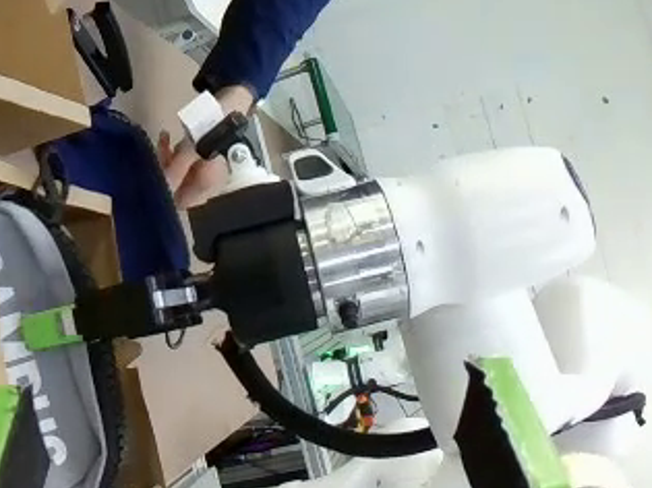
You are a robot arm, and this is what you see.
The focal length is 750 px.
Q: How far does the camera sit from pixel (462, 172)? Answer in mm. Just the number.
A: 426
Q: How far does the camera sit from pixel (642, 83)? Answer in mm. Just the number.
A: 3621
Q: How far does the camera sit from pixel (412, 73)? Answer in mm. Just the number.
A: 3806
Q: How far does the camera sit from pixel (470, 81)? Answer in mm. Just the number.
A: 3755
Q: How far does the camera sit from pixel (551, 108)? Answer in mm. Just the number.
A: 3678
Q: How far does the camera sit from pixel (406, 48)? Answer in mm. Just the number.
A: 3817
